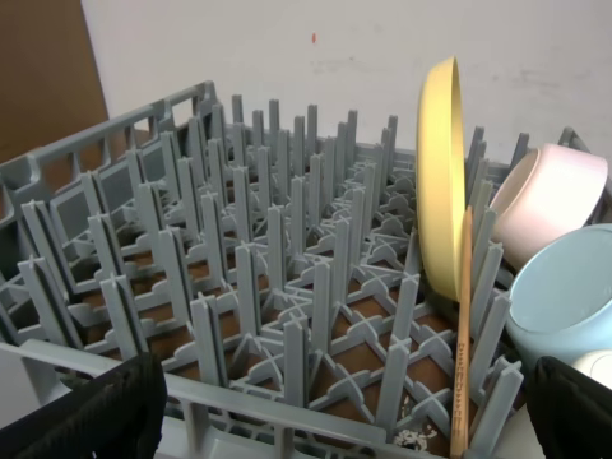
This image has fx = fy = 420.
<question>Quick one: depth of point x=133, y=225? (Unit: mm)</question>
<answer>The z-distance from the camera to point x=133, y=225 is 435 mm.</answer>
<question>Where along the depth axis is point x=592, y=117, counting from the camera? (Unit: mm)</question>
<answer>The camera sees point x=592, y=117 at a depth of 496 mm.</answer>
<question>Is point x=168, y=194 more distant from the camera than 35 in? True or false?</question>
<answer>False.</answer>
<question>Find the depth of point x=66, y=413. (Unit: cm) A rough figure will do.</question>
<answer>The range from the camera to point x=66, y=413 is 7 cm.</answer>
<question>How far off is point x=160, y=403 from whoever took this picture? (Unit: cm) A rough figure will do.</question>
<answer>Looking through the camera, point x=160, y=403 is about 10 cm away.</answer>
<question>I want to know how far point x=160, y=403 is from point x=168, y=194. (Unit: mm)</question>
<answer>From point x=160, y=403 to point x=168, y=194 it is 406 mm.</answer>
